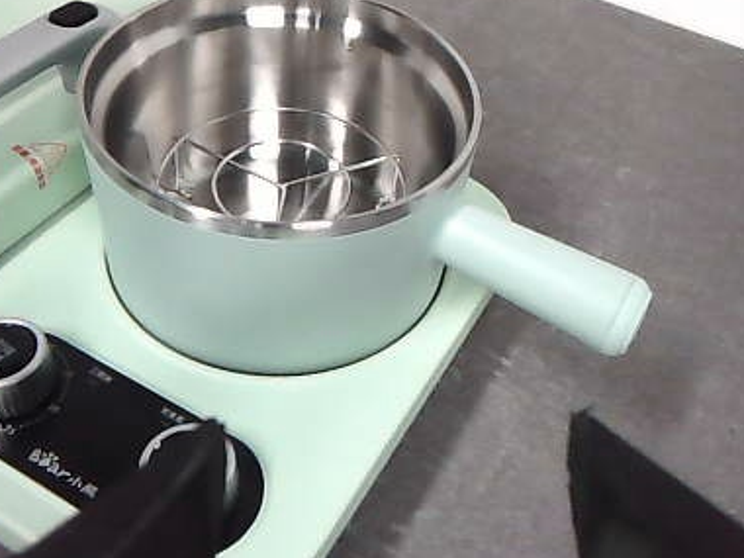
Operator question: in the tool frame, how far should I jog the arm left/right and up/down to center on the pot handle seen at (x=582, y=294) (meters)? 0.068 to the right, 0.065 down
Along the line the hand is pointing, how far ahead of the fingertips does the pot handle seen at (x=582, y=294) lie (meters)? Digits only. 0.187
